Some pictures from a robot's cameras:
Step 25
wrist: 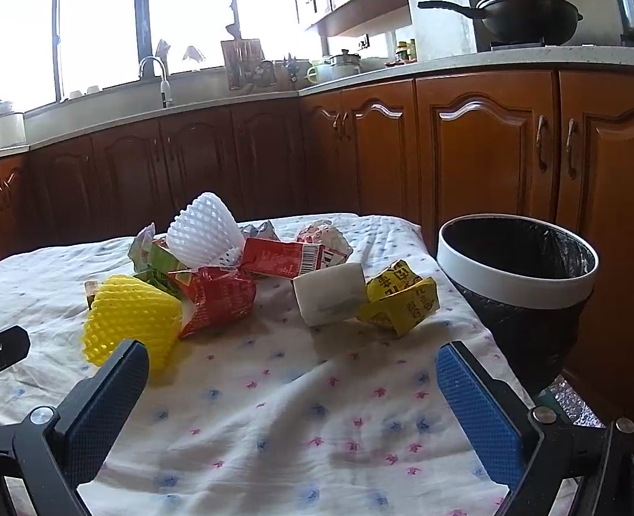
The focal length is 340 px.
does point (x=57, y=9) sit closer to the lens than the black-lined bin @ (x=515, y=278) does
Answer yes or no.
No.

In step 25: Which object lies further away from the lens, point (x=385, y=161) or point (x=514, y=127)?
Point (x=385, y=161).

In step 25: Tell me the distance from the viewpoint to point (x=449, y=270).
33.2 cm.

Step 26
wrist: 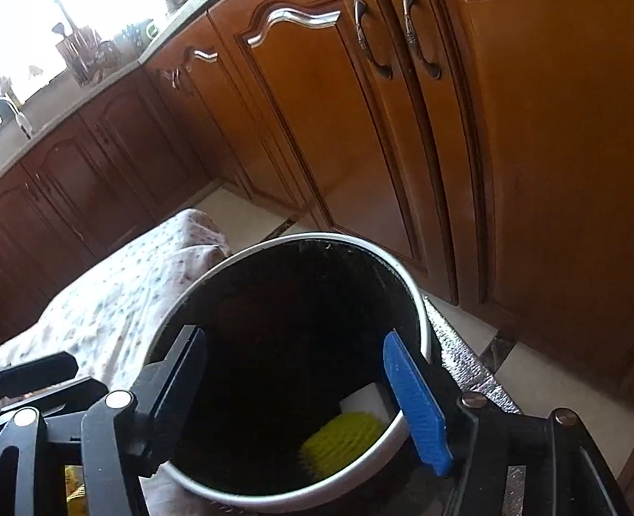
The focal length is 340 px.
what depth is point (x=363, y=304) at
27.1 cm.

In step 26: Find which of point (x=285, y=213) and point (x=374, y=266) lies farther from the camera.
Point (x=285, y=213).

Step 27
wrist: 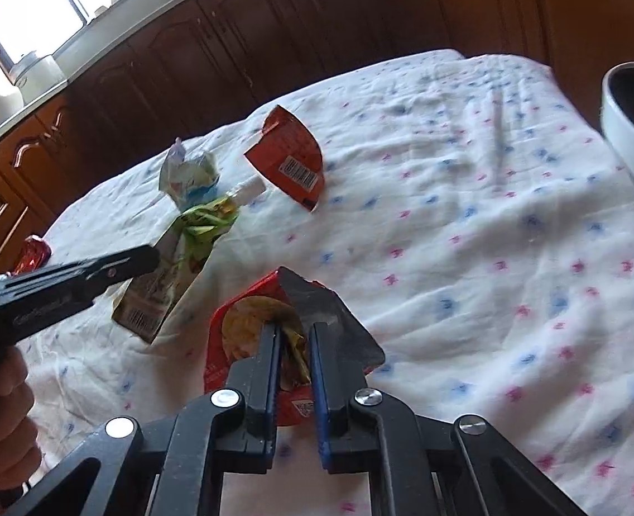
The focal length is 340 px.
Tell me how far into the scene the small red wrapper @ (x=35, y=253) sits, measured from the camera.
43.1 cm.

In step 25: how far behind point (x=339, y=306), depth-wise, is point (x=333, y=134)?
115.3 cm.

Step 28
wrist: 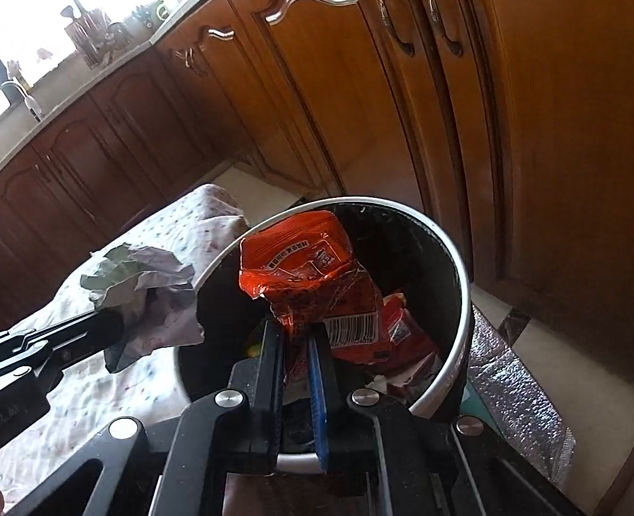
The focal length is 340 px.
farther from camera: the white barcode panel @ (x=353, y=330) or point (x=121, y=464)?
The white barcode panel @ (x=353, y=330).

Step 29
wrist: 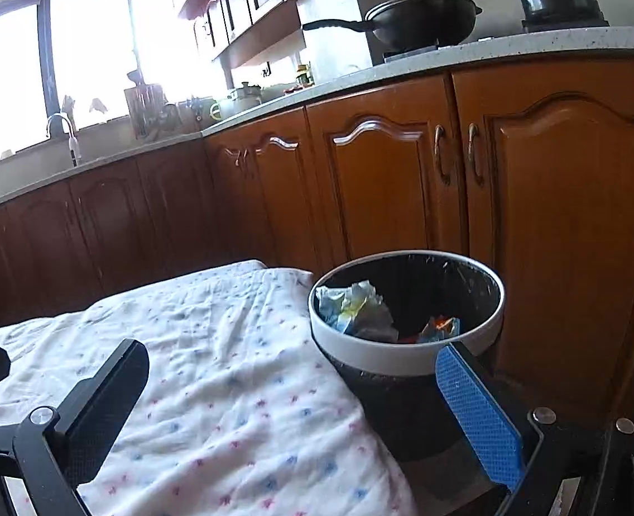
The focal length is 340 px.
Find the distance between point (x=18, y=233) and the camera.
112.7 cm.

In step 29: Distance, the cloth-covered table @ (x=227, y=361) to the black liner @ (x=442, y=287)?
26.3 cm.

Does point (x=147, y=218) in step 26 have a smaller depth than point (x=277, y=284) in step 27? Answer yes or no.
No.

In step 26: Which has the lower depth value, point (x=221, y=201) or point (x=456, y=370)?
Point (x=456, y=370).

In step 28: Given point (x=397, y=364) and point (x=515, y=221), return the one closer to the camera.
Point (x=397, y=364).

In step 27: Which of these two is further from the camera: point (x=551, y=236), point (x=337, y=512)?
Point (x=551, y=236).

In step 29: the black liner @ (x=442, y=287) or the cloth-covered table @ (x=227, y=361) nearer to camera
The cloth-covered table.

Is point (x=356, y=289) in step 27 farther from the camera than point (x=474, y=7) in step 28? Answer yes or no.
No.

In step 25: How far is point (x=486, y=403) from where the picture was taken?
7.7 cm.

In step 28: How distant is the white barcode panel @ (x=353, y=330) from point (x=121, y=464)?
9.6 cm.

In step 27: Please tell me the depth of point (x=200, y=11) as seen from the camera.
109.1 cm.

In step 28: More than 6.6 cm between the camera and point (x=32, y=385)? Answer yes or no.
Yes.

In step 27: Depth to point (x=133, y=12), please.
138.1 cm.

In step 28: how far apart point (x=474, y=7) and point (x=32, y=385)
45.5 cm.

